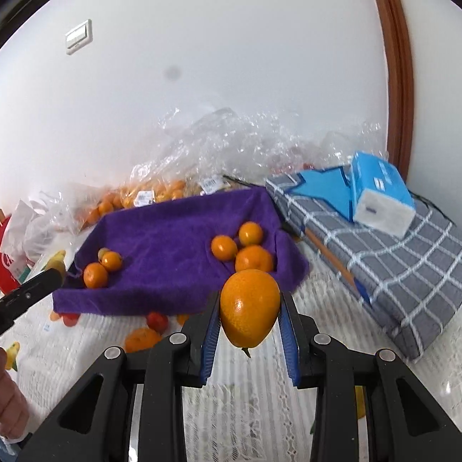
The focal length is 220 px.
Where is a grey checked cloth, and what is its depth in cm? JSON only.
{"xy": [414, 281], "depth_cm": 19.6}
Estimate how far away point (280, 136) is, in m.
0.44
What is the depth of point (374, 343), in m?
0.17
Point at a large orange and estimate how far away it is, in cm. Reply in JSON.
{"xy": [250, 302], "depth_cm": 10.0}
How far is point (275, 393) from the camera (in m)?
0.15
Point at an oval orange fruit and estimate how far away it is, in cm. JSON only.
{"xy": [223, 247], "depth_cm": 27.1}
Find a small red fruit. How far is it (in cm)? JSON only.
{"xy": [157, 321], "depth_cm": 20.4}
